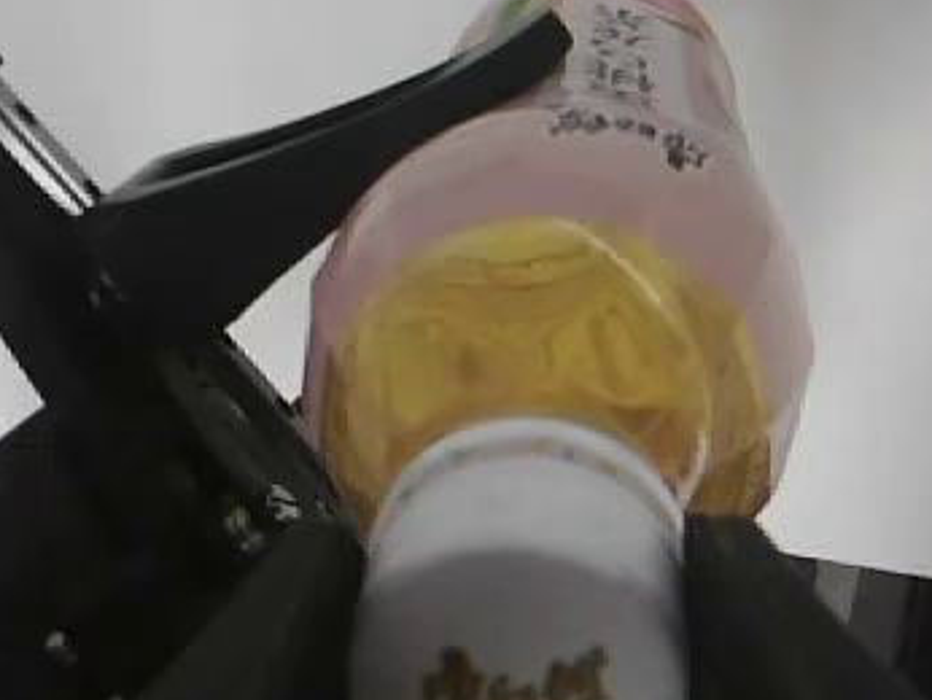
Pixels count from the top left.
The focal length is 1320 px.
Input: Were the photo printed and hung upside down on a wall, which of the cap near (521, 644) or the bottle near (572, 324) would be seen nearer the floor?
Output: The bottle
Input: If fog creeps into the image from the top edge, which of the bottle near (572, 324) or the cap near (521, 644) is swallowed first?
Output: The bottle
